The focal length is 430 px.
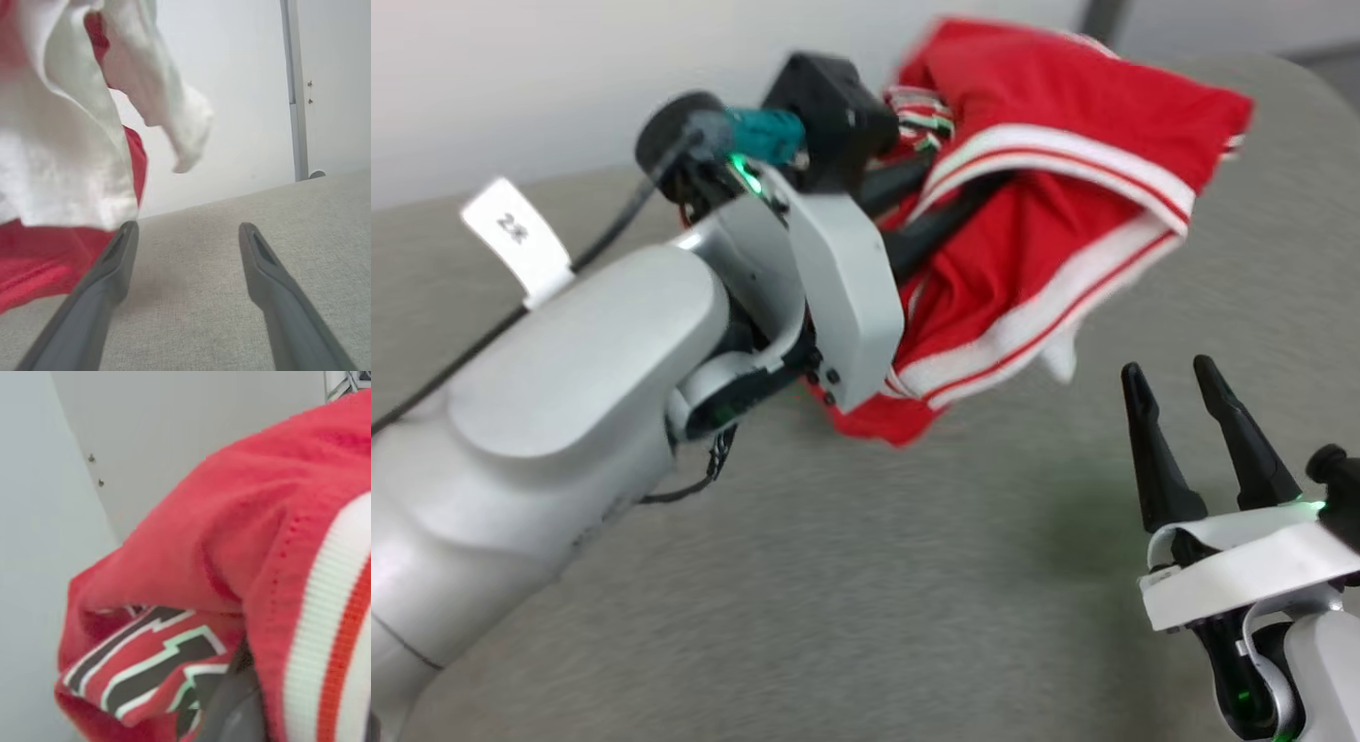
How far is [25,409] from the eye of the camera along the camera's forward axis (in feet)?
1.383

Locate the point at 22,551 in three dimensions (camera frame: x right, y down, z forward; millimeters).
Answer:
(-147, -6, 453)

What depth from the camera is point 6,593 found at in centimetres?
45.2

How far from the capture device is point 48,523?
46.5cm

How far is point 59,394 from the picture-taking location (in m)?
0.441

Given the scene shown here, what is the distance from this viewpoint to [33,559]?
46.4cm

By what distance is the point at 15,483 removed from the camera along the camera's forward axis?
1.419 ft

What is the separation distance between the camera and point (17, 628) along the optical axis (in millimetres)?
468

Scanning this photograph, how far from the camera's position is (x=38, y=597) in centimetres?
47.8

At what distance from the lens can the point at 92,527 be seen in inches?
19.90

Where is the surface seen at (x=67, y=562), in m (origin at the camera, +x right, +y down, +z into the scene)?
(-0.117, 0.006, 0.494)
